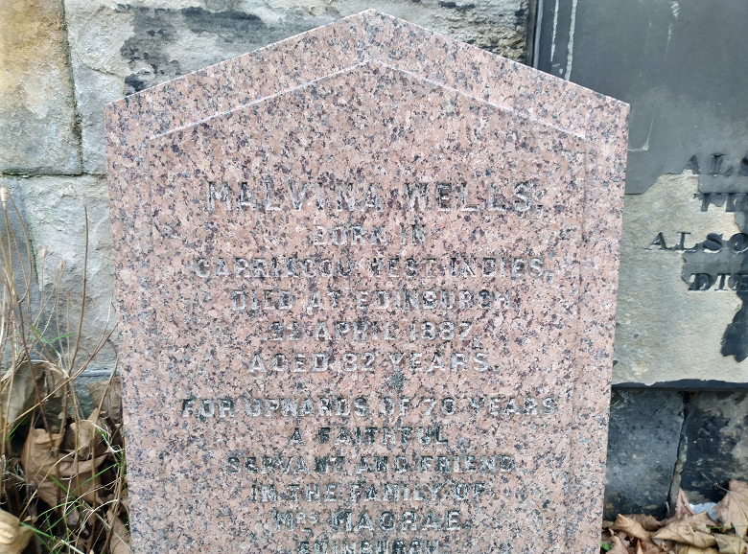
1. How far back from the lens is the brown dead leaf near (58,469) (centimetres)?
About 80.4 centimetres.
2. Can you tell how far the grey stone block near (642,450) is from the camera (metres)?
About 0.949 metres.
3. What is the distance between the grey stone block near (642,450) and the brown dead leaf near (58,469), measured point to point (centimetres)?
About 79.4 centimetres.
